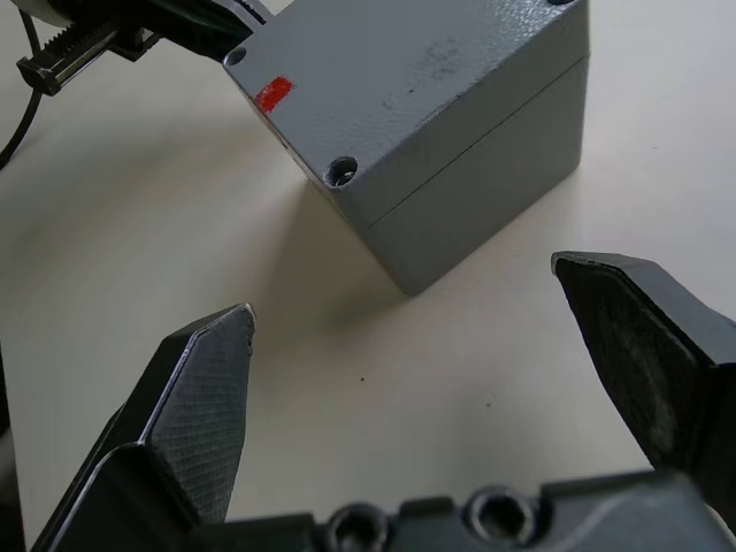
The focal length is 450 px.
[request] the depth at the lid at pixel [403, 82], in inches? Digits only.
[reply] 4.5
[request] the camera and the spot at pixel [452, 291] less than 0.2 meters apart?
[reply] yes
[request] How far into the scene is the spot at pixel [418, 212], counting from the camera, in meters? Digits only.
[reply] 0.124
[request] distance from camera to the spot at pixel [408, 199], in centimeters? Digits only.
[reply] 11.9
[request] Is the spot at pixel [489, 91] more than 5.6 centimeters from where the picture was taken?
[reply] yes
